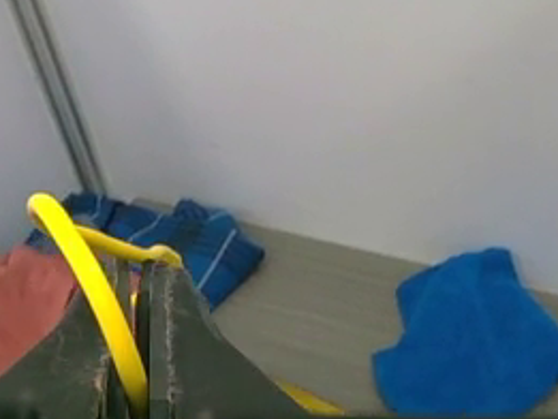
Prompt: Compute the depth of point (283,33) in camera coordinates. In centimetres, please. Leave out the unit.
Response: 81.3

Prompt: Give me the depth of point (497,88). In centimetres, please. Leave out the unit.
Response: 74.3

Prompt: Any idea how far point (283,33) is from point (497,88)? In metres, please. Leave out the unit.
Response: 0.205

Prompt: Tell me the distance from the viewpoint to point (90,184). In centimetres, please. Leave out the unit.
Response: 110.3

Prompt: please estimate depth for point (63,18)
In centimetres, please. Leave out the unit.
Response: 95.0

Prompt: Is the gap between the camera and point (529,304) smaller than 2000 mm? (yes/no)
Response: Yes

